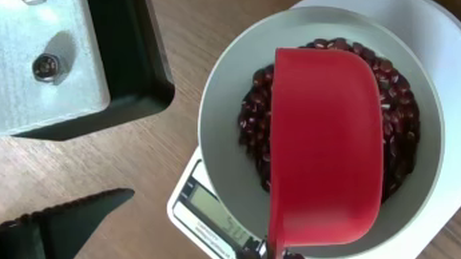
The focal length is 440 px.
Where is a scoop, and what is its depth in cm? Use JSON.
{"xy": [326, 107], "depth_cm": 10.2}
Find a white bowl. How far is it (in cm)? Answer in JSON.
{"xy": [290, 28], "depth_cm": 21.9}
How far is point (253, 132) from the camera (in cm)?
24.8
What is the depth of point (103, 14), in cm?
10.6
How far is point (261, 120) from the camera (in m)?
0.248
